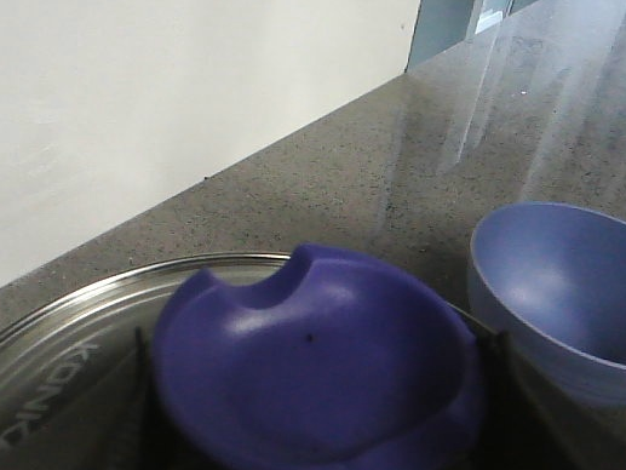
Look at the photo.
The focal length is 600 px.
What depth does the camera see the spot at pixel [115, 178] at? Say it as you would aloud.

Seventeen inches.

Estimate how far from the lens the spot at pixel [75, 322] is. Say it as you would aloud.

Seven inches.

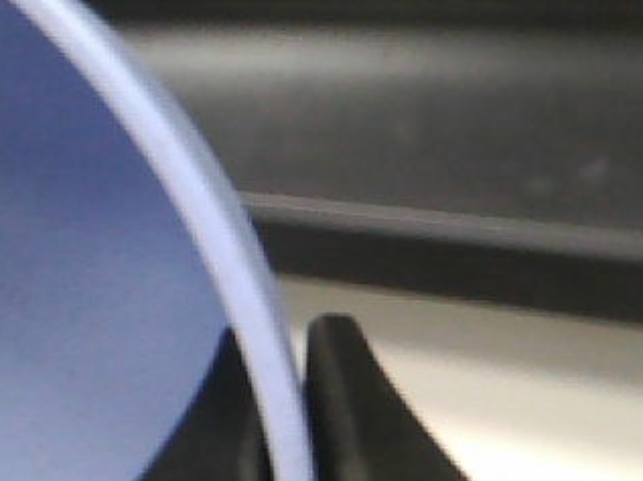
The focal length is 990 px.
What depth does the camera see the spot at pixel [134, 408] at? Say it as you would aloud.

Six inches.

Estimate how far from the lens the spot at pixel [560, 244] is. Say it as you would aloud.

Twelve inches.

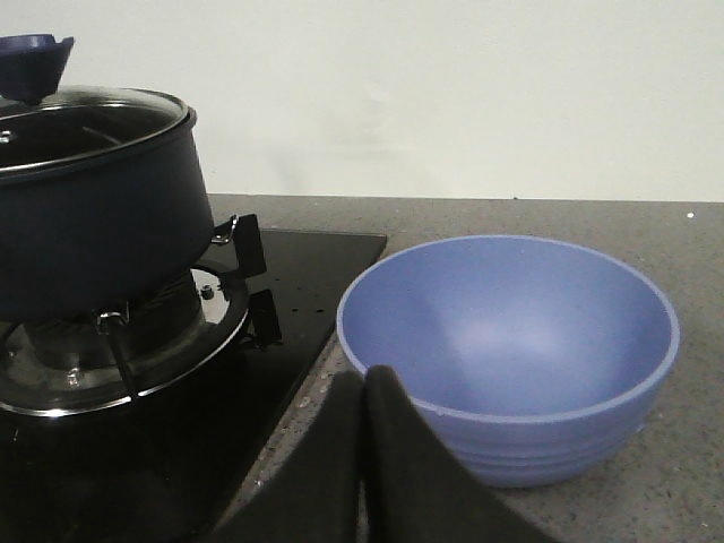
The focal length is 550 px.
What depth does the camera see the spot at pixel [445, 85] at? Say it as you would aloud.

Twenty-one inches.

Estimate how far from the lens the spot at pixel [460, 284] is. Say it as you would aloud.

Thirteen inches.

